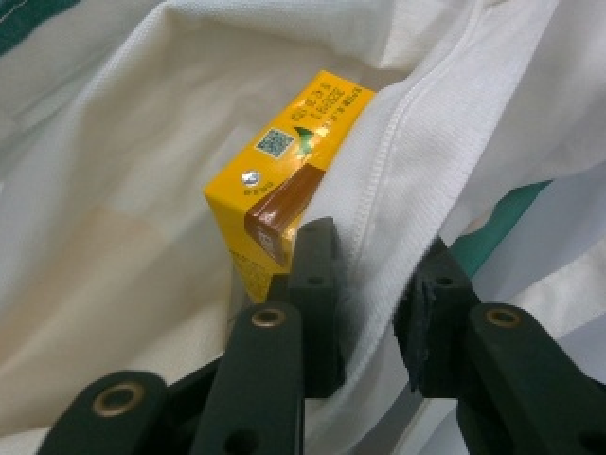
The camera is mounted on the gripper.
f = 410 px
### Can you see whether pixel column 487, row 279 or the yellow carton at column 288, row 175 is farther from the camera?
Pixel column 487, row 279.

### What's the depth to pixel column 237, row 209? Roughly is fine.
~4in.

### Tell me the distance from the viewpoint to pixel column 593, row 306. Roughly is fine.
~6in.

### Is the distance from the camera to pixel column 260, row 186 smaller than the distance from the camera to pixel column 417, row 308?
No.

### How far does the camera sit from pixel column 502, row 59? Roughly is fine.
~4in.

